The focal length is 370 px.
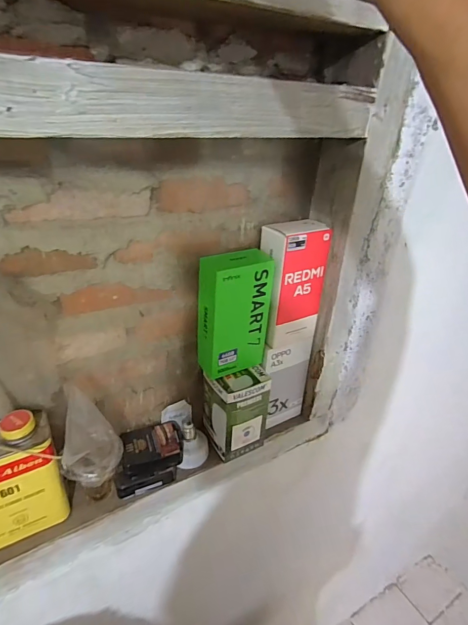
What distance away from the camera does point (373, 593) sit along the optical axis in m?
1.858

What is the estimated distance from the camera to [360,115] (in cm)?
45.6

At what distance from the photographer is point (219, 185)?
1.699 ft

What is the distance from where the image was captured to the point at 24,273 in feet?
1.516

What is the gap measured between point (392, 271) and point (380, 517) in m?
1.959

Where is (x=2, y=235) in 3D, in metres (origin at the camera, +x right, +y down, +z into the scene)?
(-0.258, -0.086, 0.415)

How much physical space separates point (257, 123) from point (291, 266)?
211 millimetres

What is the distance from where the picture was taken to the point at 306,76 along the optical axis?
0.524 m

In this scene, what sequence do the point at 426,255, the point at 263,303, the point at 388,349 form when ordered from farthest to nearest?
1. the point at 426,255
2. the point at 388,349
3. the point at 263,303

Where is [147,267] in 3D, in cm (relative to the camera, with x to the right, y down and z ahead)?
(-12.3, -6.3, 52.8)

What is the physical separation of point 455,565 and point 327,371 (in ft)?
6.358

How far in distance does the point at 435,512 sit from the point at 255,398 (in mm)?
1798

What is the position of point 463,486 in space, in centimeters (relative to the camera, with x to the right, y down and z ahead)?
(103.7, 78.7, 168.4)

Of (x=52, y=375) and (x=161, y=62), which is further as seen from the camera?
(x=52, y=375)

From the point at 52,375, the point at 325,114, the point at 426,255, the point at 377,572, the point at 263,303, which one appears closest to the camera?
the point at 325,114

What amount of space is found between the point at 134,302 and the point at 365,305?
1.250 feet

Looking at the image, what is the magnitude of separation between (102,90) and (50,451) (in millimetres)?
419

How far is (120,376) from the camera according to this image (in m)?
0.606

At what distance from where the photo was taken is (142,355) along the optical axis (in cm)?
61.3

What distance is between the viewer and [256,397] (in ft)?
1.925

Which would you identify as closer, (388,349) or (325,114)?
(325,114)

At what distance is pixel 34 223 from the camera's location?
0.435m

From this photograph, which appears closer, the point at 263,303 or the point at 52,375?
the point at 52,375
